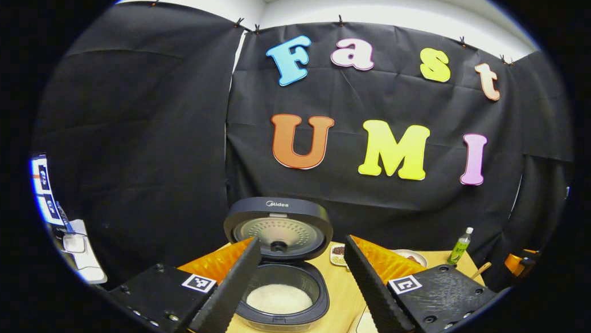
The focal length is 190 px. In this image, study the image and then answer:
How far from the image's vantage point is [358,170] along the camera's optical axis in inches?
33.42

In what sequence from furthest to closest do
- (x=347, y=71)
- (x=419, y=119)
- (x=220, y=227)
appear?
(x=220, y=227), (x=347, y=71), (x=419, y=119)

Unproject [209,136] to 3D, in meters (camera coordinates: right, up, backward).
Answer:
(-0.474, 0.180, -0.903)

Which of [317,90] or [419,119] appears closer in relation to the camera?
[419,119]

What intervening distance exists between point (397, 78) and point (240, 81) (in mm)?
874

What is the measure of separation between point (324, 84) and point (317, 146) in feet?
1.235

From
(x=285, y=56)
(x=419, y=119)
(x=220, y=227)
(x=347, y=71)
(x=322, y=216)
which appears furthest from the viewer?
(x=220, y=227)

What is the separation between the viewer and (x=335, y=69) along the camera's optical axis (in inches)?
31.76

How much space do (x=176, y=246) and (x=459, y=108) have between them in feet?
5.646

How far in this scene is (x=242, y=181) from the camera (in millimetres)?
1041

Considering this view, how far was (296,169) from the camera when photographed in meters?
0.946

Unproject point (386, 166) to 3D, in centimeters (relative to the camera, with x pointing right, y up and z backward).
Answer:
(43.8, 0.0, -79.6)

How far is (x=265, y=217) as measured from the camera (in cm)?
30.8

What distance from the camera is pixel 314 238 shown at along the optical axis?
378 mm

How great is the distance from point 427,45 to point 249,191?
1.432m

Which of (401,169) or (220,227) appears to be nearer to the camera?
(401,169)

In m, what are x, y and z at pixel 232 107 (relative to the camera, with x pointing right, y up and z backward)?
(-0.377, 0.385, -0.967)

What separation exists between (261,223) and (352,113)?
2.368 feet

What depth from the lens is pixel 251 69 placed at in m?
0.939

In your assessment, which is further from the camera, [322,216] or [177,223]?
[177,223]

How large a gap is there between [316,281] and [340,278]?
0.778ft

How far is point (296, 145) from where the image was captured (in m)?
0.936

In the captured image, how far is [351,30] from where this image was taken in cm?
71.9
